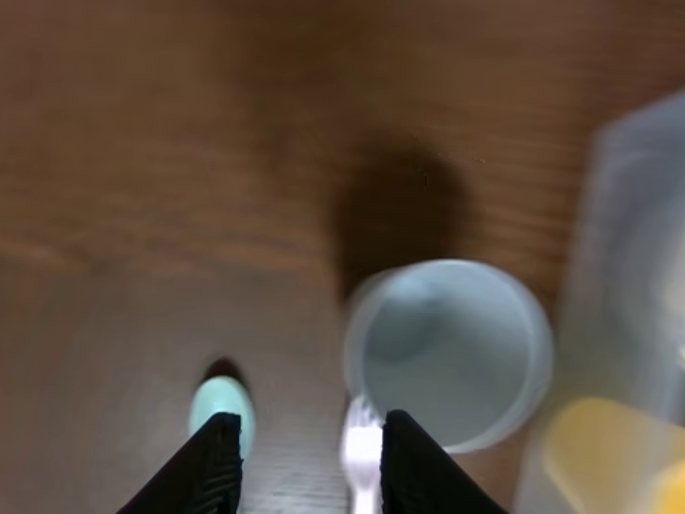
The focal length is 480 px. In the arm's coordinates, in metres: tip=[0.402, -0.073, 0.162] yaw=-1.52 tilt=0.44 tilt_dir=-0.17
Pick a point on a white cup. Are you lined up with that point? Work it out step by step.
White cup: at (449, 341)
Going straight down, the gripper lands at: (267, 319)
Offset right in the picture: about 0.098 m
Offset up in the picture: about -0.011 m
Picture right, in the arm's axes = (cos(yaw), sin(yaw)) = (cos(-1.52), sin(-1.52)) = (0.051, -0.999)
Picture up, in the arm's axes = (-sin(yaw), cos(yaw)) = (0.999, 0.051)
Move = offset right * picture right + offset up * picture up = 0.098 * (0.051, -0.999) + (-0.011) * (0.999, 0.051) = (-0.006, -0.098) m
Goal = tip + move = (0.402, -0.073) + (-0.006, -0.098) = (0.396, -0.171) m
Length of the move = sqrt((-0.006)^2 + (-0.098)^2) = 0.098 m
Lined up (within 0.02 m)? 0.098 >= 0.02, so no
